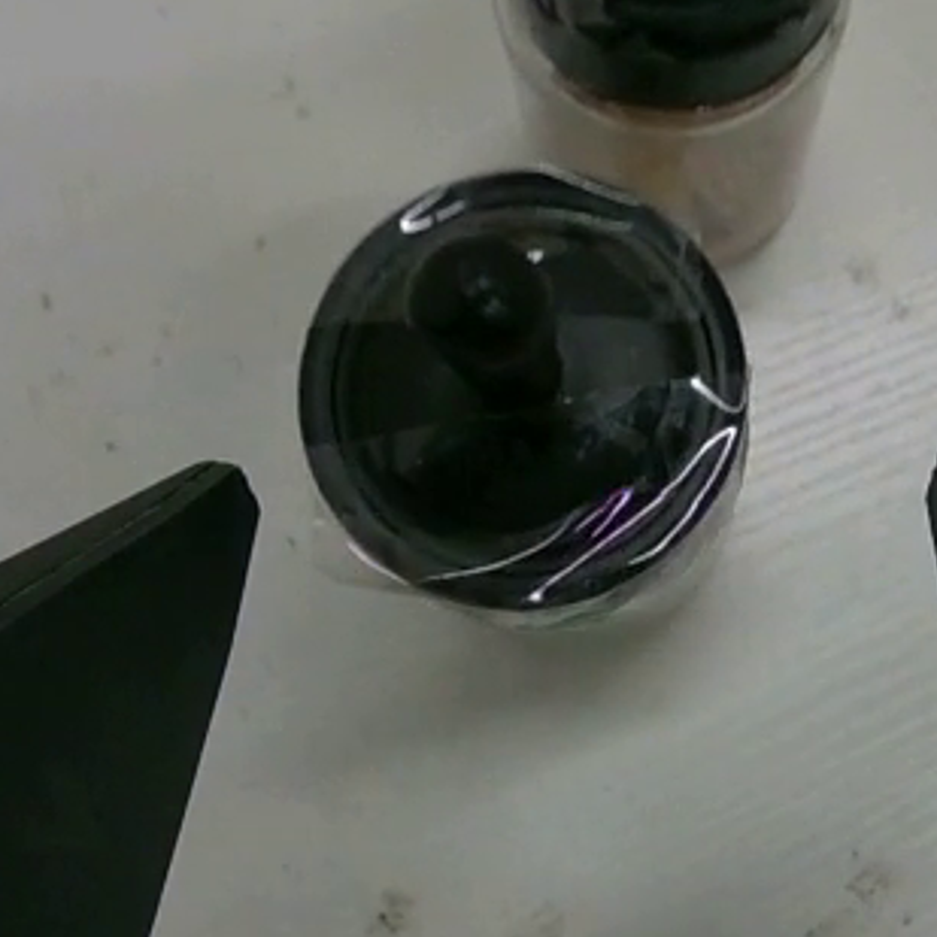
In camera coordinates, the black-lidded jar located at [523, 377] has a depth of 0.139 metres.
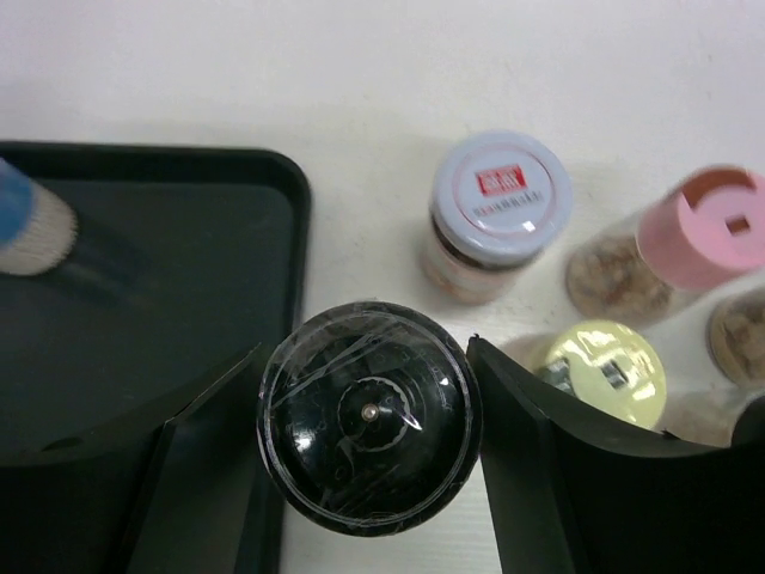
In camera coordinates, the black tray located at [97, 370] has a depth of 0.284 metres.
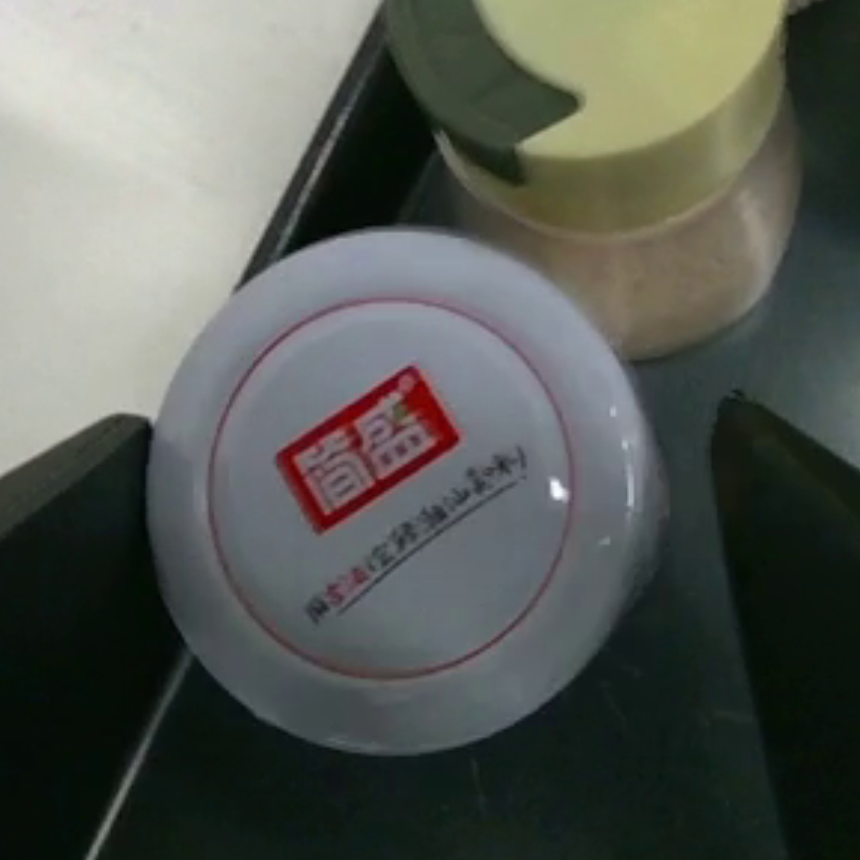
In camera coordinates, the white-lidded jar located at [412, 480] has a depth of 0.136 metres.
